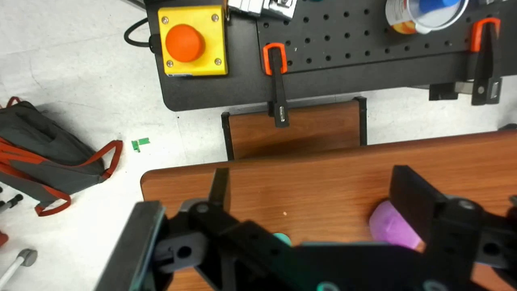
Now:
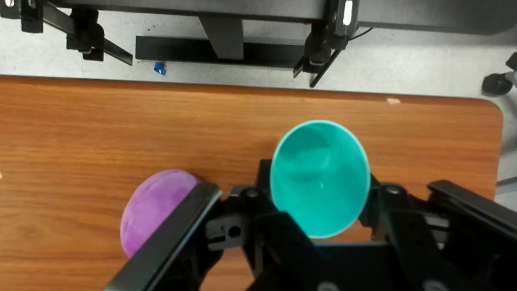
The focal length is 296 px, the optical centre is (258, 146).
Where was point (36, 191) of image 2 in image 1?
[306, 219]
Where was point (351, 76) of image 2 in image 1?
hidden
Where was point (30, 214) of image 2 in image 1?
[304, 232]
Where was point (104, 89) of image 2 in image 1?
[341, 158]
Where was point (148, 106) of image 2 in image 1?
[368, 164]
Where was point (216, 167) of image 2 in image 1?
hidden
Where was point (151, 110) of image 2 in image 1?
[370, 165]
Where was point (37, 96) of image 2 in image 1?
[303, 168]
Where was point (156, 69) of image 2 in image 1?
hidden
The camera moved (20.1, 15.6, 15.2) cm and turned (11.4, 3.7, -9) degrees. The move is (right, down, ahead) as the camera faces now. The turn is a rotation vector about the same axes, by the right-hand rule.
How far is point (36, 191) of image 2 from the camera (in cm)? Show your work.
Same point in image 1: (306, 219)
Lens distortion: small
Corrected for the turn = (306, 219) rotated by (-11.4, -3.7, 9) degrees = (272, 290)
Shift in x = 272 - 36 = 236 px
Pixels from centre = 272 - 258 = 14 px
Depth = (focal length * move right - pixels from centre * move ahead) / shift = (296 * 20.1 - 14 * 15.2) / 236 = (5949.6 - 212.8) / 236 = 5736.8 / 236 = 24.3 cm
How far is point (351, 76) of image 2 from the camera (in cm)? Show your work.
Same point in image 1: hidden, so can't triangulate
Estimated depth ~ 97.9 cm
